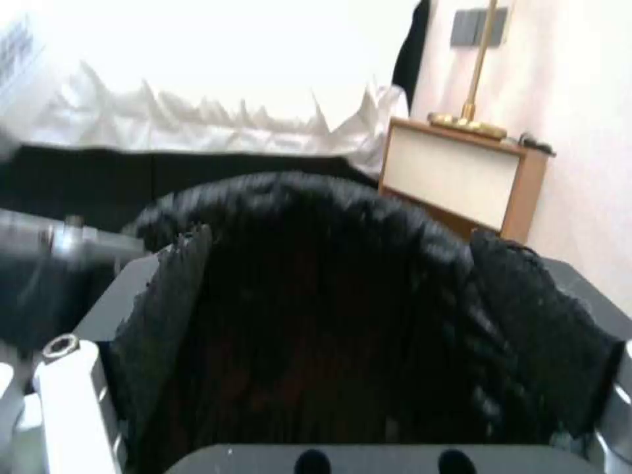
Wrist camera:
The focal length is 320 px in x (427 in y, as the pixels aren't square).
Q1. What's the z-distance of point 290,328 from the camera?
A1. Its depth is about 253 mm.

Q2. please estimate depth for point 288,104
A2. Somewhere near 747 mm.

Q3. nearer the camera? the dark bin near 316,216 or point 218,134
A3. The dark bin near 316,216 is in front.

